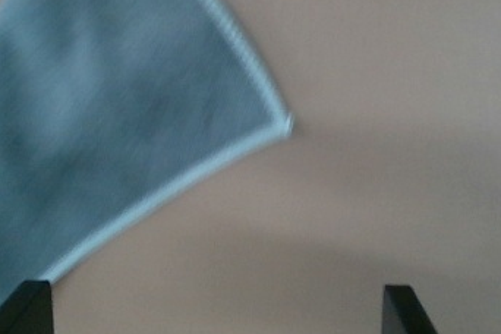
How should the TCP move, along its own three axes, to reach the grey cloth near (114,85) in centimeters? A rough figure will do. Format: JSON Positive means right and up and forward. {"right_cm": -6, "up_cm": 5, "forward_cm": 14}
